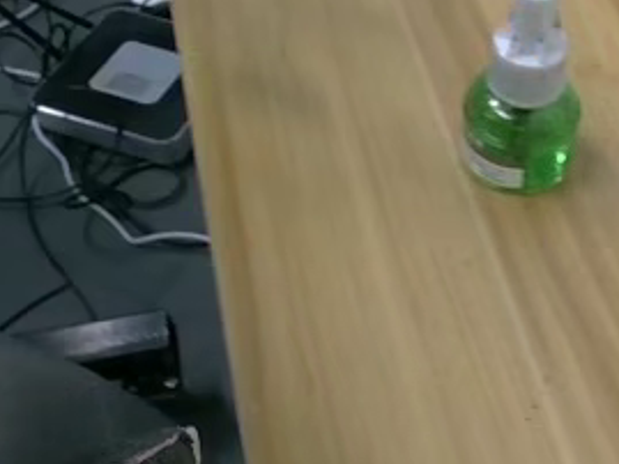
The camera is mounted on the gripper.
I'd like the distance from the camera to the spot at pixel [272, 196]. A rough figure will do. Write numbers in words. -> three hundred thirty-eight millimetres
the spot at pixel [203, 152] further than 200 millimetres from cam
Answer yes or no. -> yes
Estimate the camera's range to the spot at pixel [344, 138]. A rough figure will do. Write numbers in words. -> three hundred fifty-five millimetres
I want to know how far the spot at pixel [475, 148] is from the camera. A rough figure will do. Write numbers in words. -> three hundred thirty-five millimetres
Quick one: depth of the spot at pixel [164, 451]? A rough figure will do. Write numbers in words. -> ninety-seven millimetres
